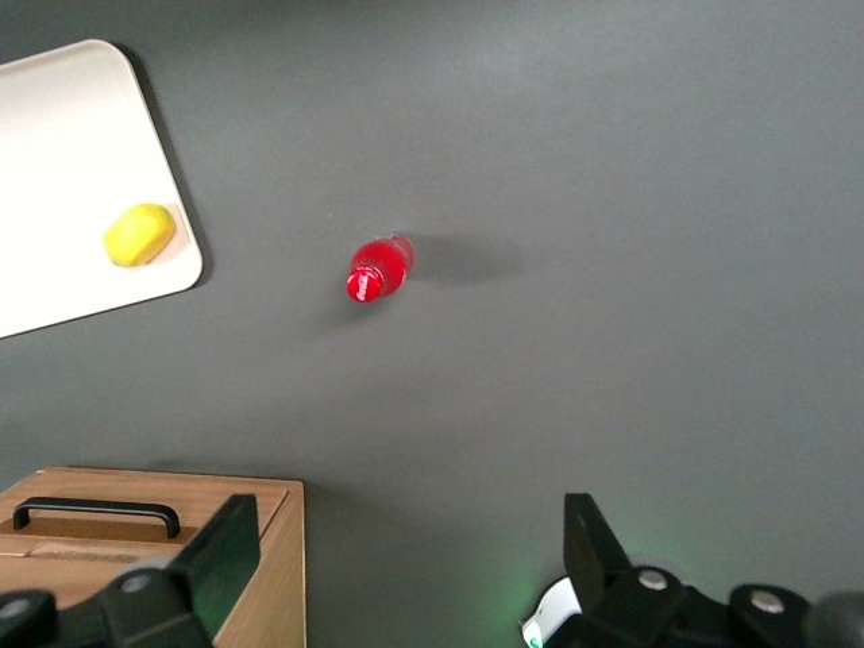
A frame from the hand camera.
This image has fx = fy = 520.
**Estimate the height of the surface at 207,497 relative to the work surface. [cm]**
Its height is 5.1 cm.

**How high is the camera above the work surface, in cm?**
The camera is at 58.6 cm.

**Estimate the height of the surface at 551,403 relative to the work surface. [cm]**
It's 0.0 cm up.

